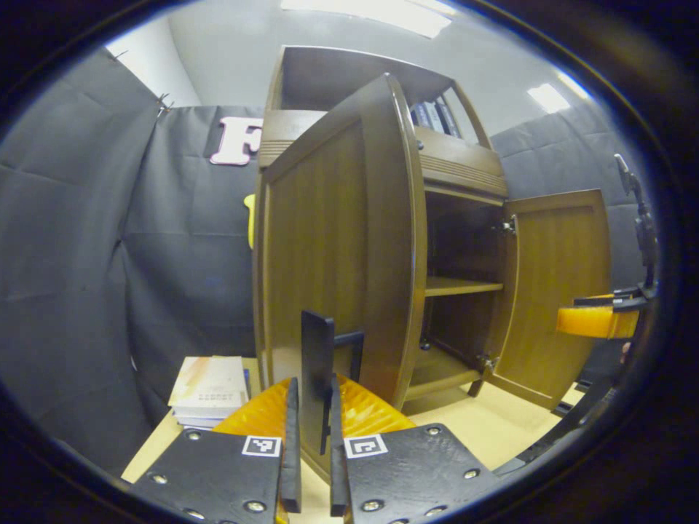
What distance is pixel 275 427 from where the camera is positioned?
0.072 m

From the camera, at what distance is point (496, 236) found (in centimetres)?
50.7

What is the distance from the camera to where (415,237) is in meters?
0.130

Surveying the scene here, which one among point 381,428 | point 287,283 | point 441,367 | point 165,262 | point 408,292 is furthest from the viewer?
point 165,262

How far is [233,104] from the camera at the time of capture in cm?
86.4

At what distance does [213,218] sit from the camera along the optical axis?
783mm

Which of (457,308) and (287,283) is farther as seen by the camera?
(457,308)

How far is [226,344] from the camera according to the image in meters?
0.790

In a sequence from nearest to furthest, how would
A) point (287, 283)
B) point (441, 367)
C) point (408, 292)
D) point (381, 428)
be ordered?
point (381, 428) < point (408, 292) < point (287, 283) < point (441, 367)

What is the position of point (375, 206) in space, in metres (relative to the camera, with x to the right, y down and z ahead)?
(0.018, -0.042, 0.153)

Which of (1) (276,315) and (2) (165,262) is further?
(2) (165,262)

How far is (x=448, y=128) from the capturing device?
0.572 metres

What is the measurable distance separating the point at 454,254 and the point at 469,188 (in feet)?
1.084

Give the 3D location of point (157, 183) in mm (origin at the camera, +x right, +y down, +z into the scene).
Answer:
(-776, -391, 671)

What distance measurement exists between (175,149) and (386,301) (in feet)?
3.698

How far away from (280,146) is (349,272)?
0.944 ft

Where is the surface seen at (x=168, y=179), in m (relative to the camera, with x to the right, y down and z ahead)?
(-0.732, -0.408, 0.695)

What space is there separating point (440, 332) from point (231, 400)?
0.661 m

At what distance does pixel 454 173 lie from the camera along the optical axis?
0.397 m

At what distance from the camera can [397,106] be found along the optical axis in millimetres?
128

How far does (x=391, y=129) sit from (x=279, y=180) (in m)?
0.208

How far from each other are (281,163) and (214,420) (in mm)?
545
